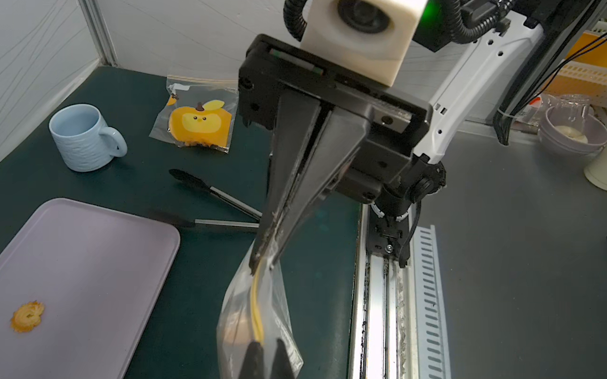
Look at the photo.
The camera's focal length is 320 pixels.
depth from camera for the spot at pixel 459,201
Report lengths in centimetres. Roughly 64.8 centimeters.
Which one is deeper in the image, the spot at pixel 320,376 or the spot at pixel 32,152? Farther: the spot at pixel 32,152
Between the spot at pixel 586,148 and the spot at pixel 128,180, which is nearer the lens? The nearer one is the spot at pixel 128,180.
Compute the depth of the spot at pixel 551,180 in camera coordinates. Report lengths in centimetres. It's about 70.8 centimeters away.
